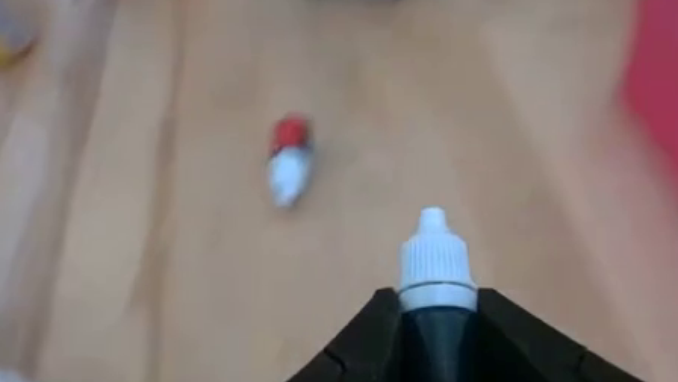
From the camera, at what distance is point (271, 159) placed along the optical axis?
26.2 centimetres

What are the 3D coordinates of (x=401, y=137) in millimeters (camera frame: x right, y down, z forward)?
(34, -28, 263)

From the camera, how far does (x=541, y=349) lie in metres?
0.070

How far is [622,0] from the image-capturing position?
321 mm

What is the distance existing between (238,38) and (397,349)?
0.954 feet

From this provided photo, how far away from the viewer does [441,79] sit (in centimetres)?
28.9

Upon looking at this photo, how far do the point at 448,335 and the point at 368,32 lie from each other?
0.269m

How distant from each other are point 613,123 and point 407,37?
0.136 meters

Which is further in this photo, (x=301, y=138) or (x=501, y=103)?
(x=501, y=103)

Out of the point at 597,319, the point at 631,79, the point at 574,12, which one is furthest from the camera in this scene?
the point at 574,12

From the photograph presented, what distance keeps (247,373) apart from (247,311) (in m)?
0.027

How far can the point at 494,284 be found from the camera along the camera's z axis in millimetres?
204

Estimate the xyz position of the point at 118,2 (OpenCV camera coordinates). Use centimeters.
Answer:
(-15.4, -13.2, 37.0)

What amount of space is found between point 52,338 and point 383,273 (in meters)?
0.142

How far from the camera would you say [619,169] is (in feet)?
0.773

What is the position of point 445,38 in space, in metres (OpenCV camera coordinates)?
(0.068, -0.096, 0.312)

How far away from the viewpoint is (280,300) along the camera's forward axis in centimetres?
21.1

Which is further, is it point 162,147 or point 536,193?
point 162,147

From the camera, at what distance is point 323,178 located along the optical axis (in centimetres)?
25.1

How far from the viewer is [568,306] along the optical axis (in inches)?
7.65

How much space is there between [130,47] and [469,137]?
0.225 meters

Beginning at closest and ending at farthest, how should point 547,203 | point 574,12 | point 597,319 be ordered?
point 597,319
point 547,203
point 574,12

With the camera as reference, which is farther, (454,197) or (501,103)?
(501,103)
